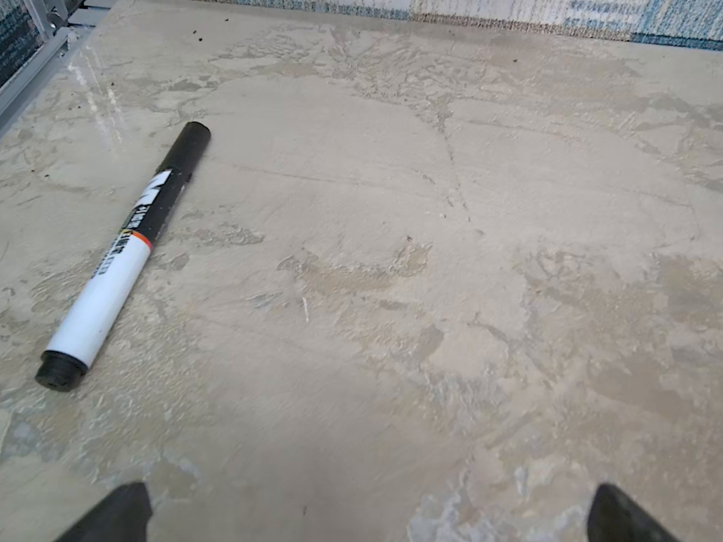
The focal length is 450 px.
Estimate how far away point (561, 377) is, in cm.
18.9
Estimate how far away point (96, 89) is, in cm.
28.9
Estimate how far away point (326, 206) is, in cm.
23.9
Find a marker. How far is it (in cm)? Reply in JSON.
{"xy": [70, 353], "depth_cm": 16.7}
